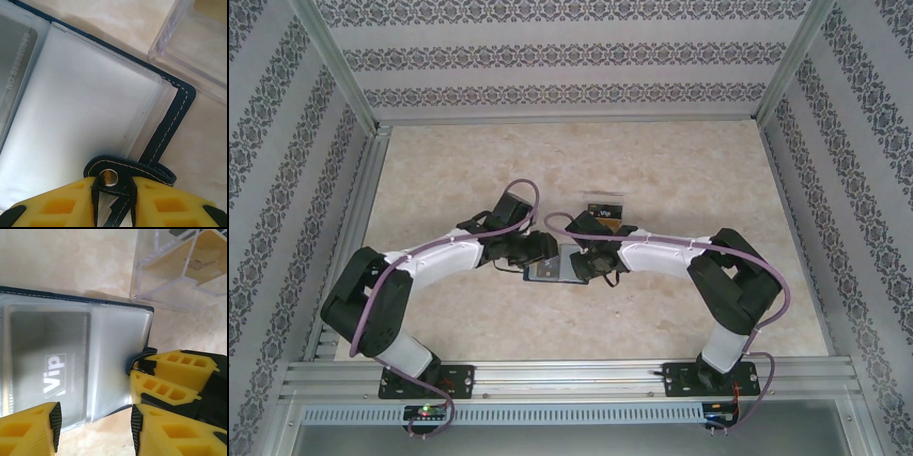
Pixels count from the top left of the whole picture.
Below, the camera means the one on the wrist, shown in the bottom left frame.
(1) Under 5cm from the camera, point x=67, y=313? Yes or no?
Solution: no
